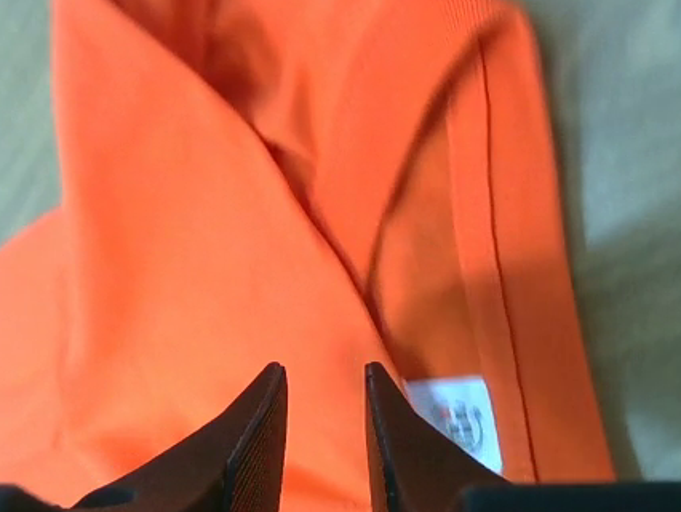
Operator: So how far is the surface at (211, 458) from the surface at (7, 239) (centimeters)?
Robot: 24.7 centimeters
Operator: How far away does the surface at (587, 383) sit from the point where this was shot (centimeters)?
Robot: 14.4 centimeters
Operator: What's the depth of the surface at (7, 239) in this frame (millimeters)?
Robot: 292 millimeters
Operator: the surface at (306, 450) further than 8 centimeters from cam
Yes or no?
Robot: yes
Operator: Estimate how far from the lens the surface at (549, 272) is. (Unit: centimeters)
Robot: 14.5 centimeters
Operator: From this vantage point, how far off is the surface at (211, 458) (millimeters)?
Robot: 89 millimeters
